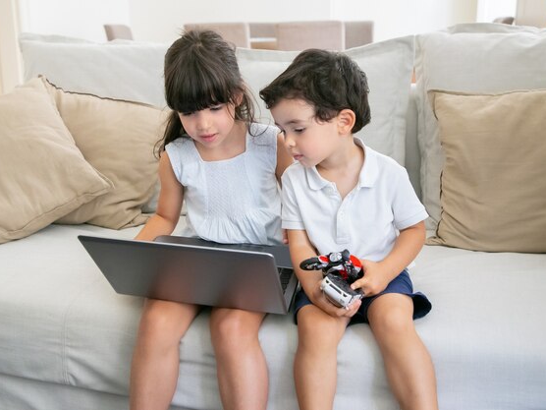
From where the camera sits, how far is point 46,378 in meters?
1.30

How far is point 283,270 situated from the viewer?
1.28m

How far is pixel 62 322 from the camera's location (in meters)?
1.26

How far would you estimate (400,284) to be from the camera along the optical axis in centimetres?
119

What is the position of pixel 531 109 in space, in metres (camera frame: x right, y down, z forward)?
(0.63, -0.23, 1.47)

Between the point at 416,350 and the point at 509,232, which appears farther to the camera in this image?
the point at 509,232

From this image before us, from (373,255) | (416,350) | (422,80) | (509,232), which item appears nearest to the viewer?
(416,350)

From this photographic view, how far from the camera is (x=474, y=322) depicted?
44.5 inches

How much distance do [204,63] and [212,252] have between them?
435 millimetres

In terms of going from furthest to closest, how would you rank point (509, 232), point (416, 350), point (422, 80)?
1. point (422, 80)
2. point (509, 232)
3. point (416, 350)

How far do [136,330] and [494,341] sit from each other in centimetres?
69

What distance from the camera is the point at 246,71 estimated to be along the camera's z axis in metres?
1.75

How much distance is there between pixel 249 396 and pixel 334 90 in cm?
59

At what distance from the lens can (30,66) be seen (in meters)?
1.85

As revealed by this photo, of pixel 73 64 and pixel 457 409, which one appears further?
pixel 73 64

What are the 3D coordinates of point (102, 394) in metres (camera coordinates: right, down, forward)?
(-0.37, 0.41, 1.31)

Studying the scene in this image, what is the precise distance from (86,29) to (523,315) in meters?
4.48

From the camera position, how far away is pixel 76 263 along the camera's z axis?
1446 mm

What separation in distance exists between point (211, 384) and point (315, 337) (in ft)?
0.83

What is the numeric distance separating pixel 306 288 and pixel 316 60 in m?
0.45

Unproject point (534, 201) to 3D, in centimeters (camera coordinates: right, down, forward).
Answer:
(63, -1, 145)

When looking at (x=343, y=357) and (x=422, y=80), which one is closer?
(x=343, y=357)

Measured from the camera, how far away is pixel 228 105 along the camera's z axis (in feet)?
4.21
